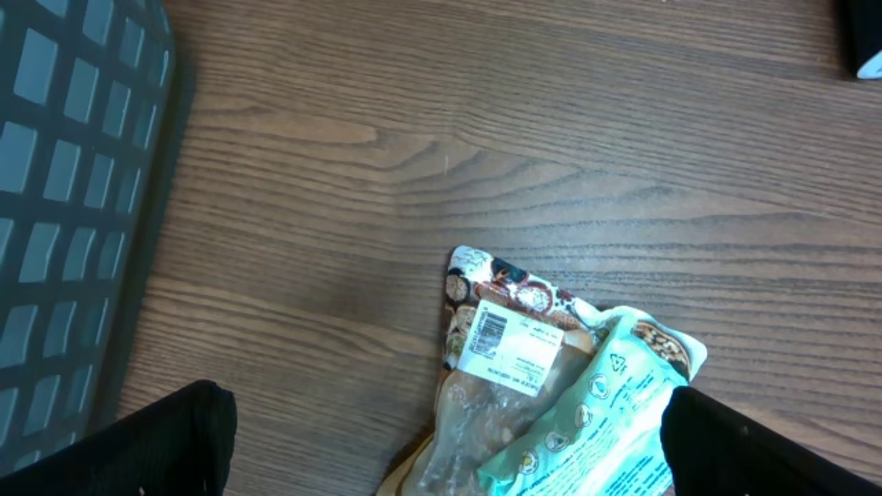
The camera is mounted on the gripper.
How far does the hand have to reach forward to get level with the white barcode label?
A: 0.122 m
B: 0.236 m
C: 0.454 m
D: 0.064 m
A

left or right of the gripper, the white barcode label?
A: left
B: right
B

